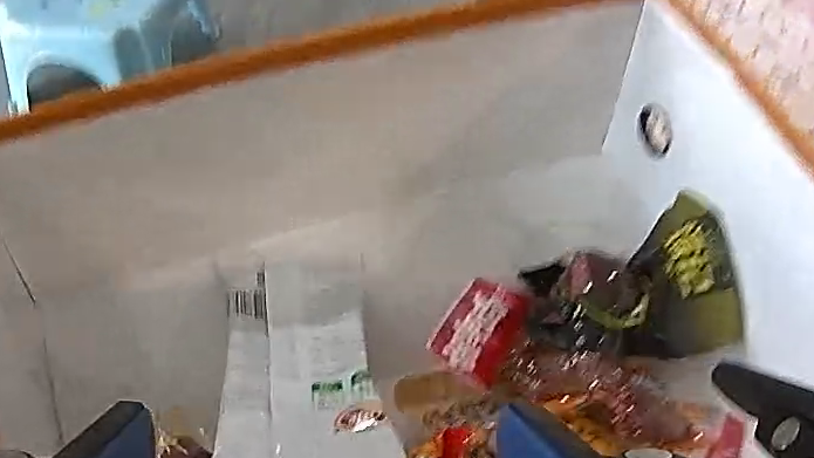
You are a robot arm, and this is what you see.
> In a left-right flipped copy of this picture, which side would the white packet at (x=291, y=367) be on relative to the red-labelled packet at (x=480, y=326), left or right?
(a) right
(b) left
a
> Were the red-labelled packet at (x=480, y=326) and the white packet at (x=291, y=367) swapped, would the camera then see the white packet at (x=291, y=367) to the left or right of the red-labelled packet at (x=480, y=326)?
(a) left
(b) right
b
